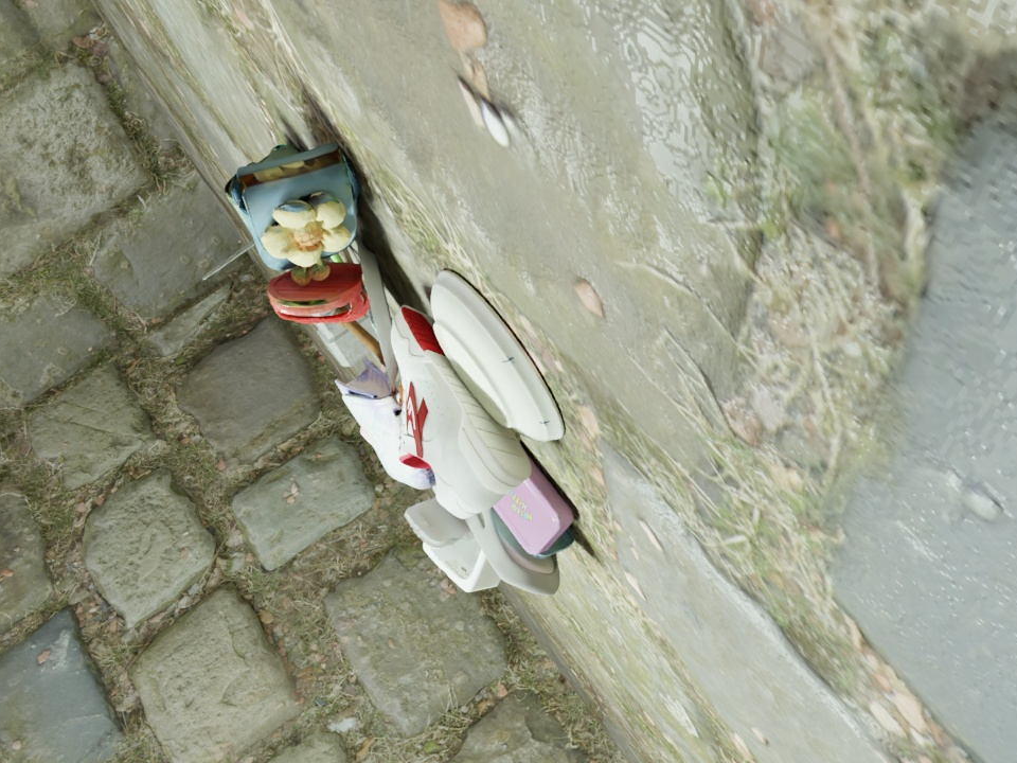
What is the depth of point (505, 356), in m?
0.848
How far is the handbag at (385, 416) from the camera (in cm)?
127.6
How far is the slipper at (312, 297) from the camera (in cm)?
109.2
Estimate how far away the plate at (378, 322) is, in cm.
112.8
